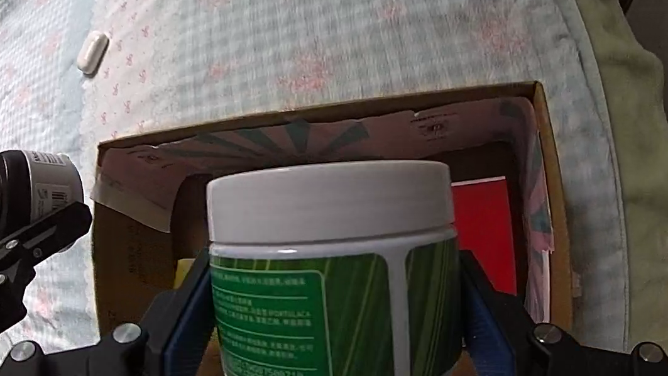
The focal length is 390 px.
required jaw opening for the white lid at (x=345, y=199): 1.5 cm
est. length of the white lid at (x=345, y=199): 5.8 cm
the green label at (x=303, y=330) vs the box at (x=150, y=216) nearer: The green label
